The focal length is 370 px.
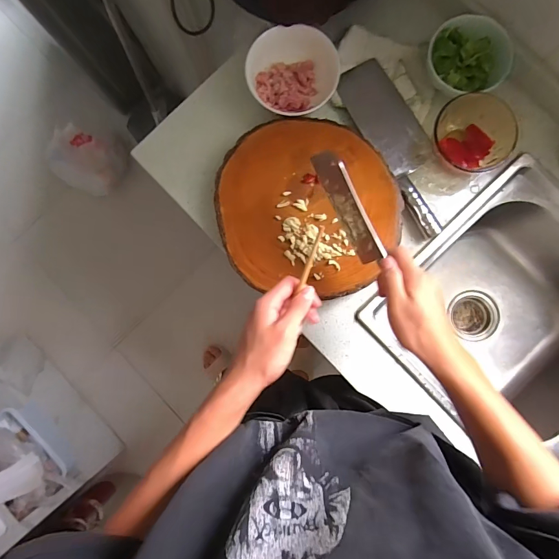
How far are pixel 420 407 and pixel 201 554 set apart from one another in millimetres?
429

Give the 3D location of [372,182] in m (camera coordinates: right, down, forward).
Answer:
(0.147, -0.153, 0.584)

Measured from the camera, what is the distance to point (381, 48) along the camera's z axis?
0.626 m

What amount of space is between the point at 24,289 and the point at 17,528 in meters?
1.026

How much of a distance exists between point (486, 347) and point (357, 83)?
606 millimetres

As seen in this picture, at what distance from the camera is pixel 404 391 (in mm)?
608

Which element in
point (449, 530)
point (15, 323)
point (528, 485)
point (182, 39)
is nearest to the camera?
point (449, 530)

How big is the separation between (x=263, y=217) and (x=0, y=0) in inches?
77.30

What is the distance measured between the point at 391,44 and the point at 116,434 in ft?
5.298

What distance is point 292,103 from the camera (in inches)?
24.36

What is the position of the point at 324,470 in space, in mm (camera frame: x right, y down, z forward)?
(43, 184, 354)

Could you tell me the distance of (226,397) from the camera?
38.3cm

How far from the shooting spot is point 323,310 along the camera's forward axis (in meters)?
0.623

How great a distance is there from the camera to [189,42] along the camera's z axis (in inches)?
38.67

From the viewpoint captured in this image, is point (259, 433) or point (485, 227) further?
point (485, 227)

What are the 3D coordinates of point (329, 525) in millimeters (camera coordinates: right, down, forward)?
(38, 186, 279)

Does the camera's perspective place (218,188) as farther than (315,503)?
Yes

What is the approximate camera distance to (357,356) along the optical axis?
24.57 inches

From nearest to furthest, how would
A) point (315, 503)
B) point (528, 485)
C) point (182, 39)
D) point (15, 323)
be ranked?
point (315, 503)
point (528, 485)
point (182, 39)
point (15, 323)

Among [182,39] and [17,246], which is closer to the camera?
[182,39]

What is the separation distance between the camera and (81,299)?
1.737 meters

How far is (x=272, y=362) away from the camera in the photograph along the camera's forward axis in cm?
38.5

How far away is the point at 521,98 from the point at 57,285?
1.804 m
